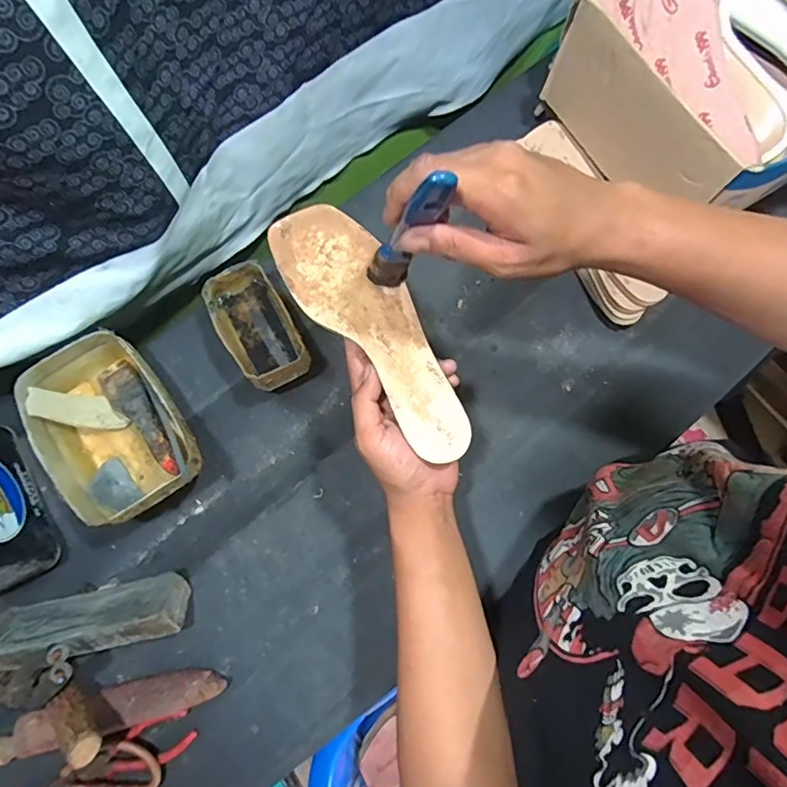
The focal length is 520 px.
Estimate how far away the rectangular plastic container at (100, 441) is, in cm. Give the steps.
Edges: (55, 351), (151, 508)
Physical size across the view ≈ 19.3 cm
Size in the image = √((151 - 55)² + (508 - 351)²) = 184 px
Depth = focal length · physical size / size in the image = 520 · 19.3 / 184 = 54.5 cm
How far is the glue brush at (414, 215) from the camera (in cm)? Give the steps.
Edges: (449, 171), (378, 285)
Physical size across the view ≈ 9.0 cm
Size in the image = √((449 - 378)² + (285 - 171)²) = 134 px
Depth = focal length · physical size / size in the image = 520 · 9.0 / 134 = 34.9 cm
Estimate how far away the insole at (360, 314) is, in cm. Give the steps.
Edges: (296, 211), (456, 461)
Physical size across the view ≈ 24.0 cm
Size in the image = √((456 - 296)² + (461 - 211)²) = 297 px
Depth = focal length · physical size / size in the image = 520 · 24.0 / 297 = 42.0 cm
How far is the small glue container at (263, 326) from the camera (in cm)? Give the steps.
Edges: (226, 268), (286, 385)
Physical size across the view ≈ 14.5 cm
Size in the image = √((286 - 226)² + (385 - 268)²) = 131 px
Depth = focal length · physical size / size in the image = 520 · 14.5 / 131 = 57.6 cm
